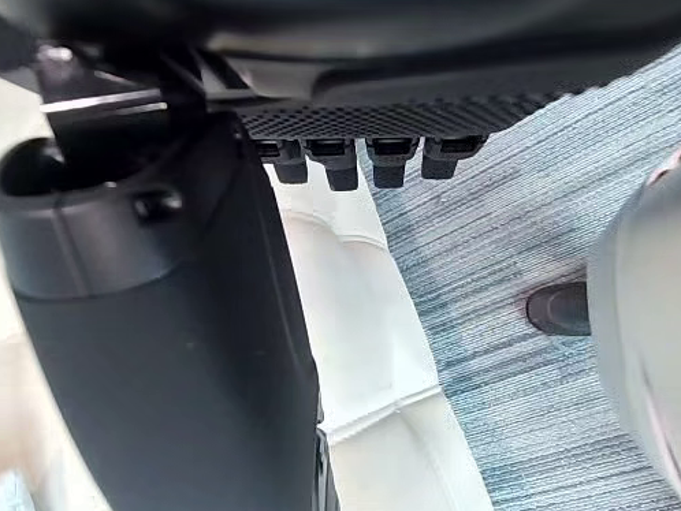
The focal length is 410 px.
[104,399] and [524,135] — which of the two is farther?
[524,135]

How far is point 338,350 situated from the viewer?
1.058ft

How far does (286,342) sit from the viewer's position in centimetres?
6.1

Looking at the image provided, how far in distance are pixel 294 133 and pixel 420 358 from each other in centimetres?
44.0

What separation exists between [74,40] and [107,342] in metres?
0.033

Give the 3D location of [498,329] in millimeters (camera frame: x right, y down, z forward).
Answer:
(217, 102, 568)

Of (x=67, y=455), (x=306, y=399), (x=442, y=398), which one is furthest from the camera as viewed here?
(x=442, y=398)

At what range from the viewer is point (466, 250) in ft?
1.953

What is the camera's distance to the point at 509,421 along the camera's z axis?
0.554m

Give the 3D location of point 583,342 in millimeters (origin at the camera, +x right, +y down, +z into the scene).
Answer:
(307, 110, 524)

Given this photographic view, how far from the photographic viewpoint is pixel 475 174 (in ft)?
1.971

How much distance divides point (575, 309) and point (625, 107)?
10.73 inches

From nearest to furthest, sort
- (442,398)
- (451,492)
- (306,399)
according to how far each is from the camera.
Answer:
1. (306,399)
2. (451,492)
3. (442,398)

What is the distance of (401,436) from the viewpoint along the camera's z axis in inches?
13.51

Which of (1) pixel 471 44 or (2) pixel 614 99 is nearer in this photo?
(1) pixel 471 44

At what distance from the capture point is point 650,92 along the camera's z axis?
0.514 metres

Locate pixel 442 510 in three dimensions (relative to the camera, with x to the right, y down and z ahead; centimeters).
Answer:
(8.5, 21.2, 35.1)

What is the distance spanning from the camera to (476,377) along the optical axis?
0.576 m

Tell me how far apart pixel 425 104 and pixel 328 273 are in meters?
0.299

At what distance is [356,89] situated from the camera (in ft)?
0.171

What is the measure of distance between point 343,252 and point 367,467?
19.0 centimetres

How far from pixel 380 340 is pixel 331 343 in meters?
0.085

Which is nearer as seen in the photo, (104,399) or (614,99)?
(104,399)
